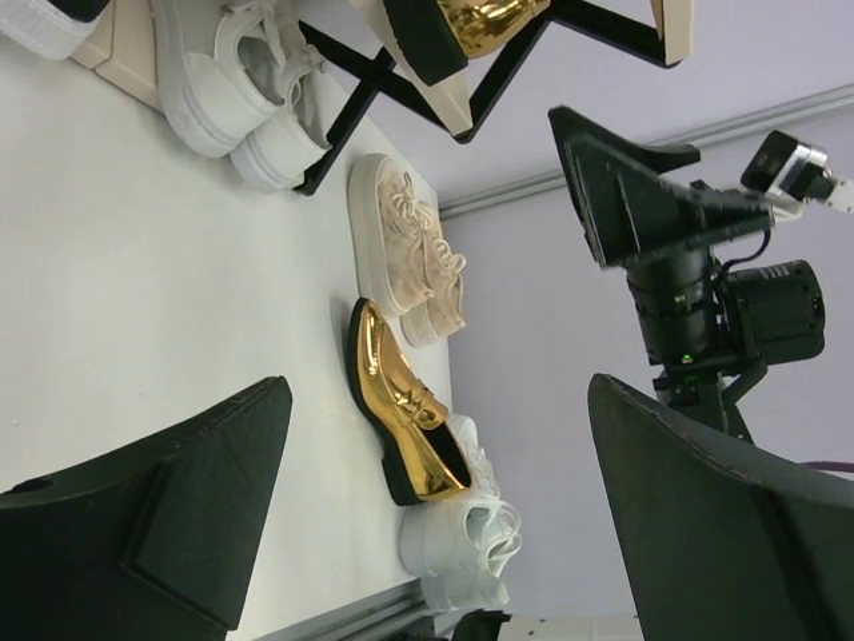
the chunky white sneaker near (220, 56) distance from fingertips - 15.1 inches
end effector to the sole near (431, 50) axial - 11.3 inches
the sole near (431, 50) lateral position vs fingertips - Left 0.2 inches
